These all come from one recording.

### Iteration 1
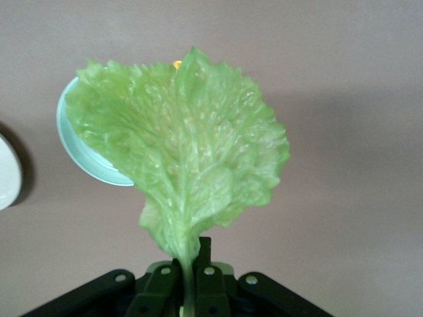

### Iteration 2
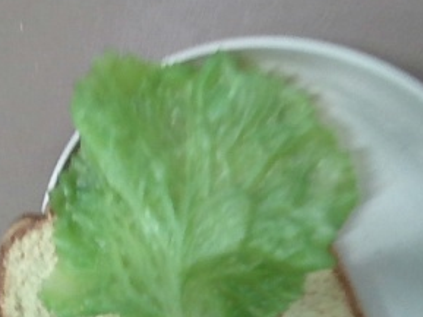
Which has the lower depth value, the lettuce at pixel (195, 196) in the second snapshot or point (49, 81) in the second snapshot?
lettuce at pixel (195, 196) in the second snapshot
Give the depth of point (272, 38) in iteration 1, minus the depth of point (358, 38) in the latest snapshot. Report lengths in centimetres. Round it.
14

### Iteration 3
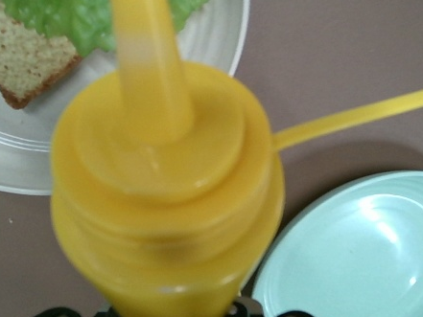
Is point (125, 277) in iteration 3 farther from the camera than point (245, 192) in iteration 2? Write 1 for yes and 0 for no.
0

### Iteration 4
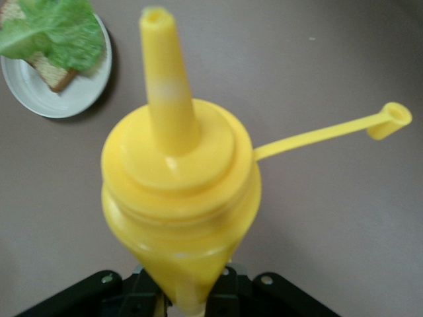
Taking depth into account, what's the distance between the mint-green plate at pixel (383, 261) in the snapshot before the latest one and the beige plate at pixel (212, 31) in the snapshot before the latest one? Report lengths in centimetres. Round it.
22
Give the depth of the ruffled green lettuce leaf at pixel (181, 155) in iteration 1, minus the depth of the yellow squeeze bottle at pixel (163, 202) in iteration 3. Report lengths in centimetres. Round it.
7
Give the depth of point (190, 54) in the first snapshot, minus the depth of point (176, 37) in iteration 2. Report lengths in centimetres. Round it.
-11
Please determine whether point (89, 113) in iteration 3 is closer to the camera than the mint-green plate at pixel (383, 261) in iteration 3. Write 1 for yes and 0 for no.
1
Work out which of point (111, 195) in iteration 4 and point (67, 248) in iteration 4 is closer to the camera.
point (111, 195) in iteration 4
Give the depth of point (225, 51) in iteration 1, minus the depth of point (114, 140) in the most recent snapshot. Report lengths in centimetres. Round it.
31
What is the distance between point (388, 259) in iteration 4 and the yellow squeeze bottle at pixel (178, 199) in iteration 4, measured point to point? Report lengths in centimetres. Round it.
45
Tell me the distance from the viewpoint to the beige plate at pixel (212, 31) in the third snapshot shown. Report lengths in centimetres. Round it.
20
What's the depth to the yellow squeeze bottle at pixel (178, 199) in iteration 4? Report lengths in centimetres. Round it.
7
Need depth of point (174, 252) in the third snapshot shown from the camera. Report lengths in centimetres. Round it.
7
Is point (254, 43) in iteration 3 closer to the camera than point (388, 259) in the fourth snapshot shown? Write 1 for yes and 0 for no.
1
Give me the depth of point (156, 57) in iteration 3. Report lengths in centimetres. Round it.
6
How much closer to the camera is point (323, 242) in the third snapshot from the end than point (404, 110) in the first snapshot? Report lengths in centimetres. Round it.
19
